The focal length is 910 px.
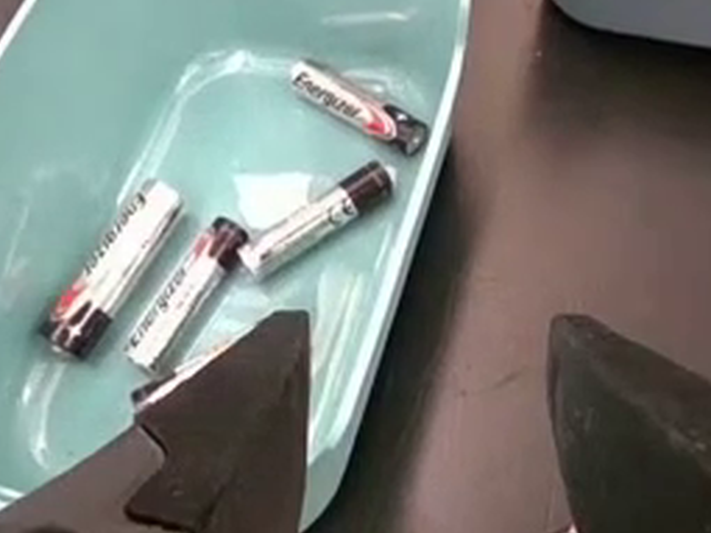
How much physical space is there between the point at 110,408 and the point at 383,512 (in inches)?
2.75

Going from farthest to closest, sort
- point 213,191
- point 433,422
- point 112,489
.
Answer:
point 213,191
point 433,422
point 112,489

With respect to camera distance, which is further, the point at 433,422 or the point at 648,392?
the point at 433,422

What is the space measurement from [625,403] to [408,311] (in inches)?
5.59

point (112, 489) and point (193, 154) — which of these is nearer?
point (112, 489)

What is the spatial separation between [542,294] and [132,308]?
102 millimetres

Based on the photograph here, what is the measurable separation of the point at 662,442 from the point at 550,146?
0.560 ft

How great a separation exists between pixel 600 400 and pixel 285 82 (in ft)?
0.598

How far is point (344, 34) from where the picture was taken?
0.796 ft

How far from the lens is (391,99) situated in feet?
0.802

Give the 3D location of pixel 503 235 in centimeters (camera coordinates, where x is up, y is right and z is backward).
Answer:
(0.8, 3.7, -22.9)

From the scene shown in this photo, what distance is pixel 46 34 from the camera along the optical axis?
0.701 ft

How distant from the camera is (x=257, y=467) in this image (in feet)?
0.251

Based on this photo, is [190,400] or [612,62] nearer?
[190,400]

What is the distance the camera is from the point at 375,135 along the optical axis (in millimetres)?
233

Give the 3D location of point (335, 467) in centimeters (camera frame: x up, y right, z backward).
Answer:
(-4.1, -0.4, -19.0)

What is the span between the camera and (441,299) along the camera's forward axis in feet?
0.734

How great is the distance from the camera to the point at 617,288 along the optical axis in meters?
0.218

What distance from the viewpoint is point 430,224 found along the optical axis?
0.764 feet

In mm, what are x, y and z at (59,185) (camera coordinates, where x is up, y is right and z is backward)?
(21, -75, -227)

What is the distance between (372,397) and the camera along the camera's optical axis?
215 mm

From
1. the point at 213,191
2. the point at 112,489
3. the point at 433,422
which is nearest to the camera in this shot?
the point at 112,489

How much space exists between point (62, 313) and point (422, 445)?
0.092m
